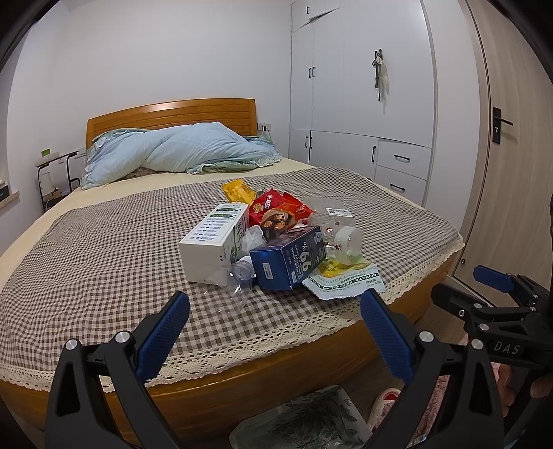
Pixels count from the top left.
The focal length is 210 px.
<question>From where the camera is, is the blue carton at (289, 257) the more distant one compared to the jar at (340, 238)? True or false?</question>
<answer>False</answer>
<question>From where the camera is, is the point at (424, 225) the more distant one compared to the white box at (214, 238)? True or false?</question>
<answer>True</answer>
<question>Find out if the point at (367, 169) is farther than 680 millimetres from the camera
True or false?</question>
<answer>True</answer>
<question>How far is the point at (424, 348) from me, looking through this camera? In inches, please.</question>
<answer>2.5</answer>
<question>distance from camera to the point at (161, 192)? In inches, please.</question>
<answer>34.2</answer>
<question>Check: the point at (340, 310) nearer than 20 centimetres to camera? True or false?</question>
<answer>False</answer>
